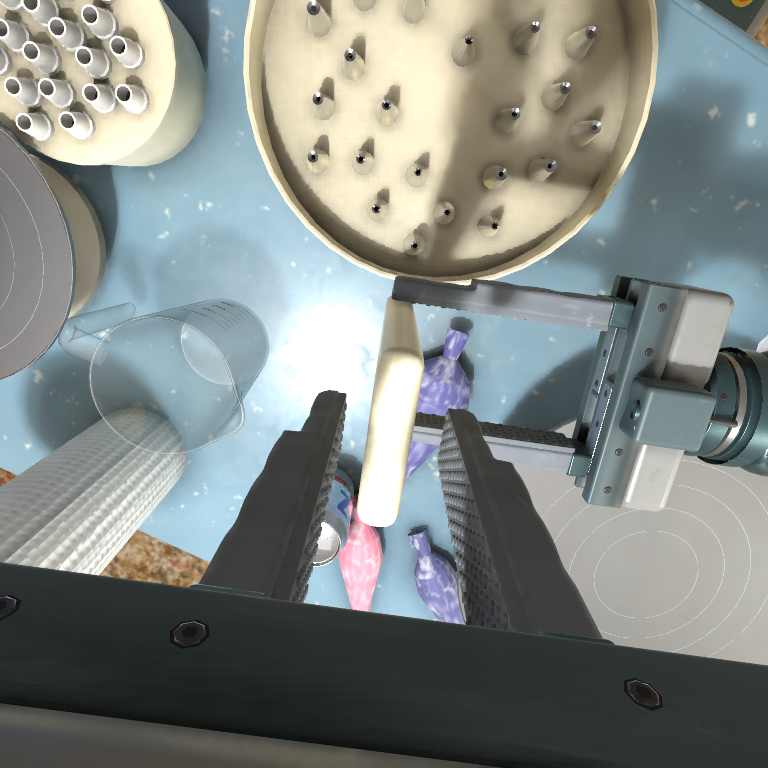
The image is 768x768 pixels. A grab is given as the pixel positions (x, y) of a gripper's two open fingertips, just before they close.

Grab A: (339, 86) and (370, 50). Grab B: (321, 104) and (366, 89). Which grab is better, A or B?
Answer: A

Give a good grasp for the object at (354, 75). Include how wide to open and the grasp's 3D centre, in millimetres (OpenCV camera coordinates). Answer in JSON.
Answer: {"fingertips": [[331, 75], [377, 60]], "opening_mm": 37, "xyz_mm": [-23, -245, 410]}

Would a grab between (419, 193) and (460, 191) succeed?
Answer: No

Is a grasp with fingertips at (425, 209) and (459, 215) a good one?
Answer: Yes

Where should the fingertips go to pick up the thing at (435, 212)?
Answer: [[421, 215], [461, 211]]

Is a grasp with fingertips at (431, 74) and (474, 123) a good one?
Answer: No

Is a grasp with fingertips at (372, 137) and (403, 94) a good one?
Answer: Yes

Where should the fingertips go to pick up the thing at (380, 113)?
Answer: [[372, 98], [401, 132]]

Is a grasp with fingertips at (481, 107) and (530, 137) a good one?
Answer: Yes

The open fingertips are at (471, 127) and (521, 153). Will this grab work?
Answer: No

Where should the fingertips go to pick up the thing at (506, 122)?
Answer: [[484, 130], [526, 113]]

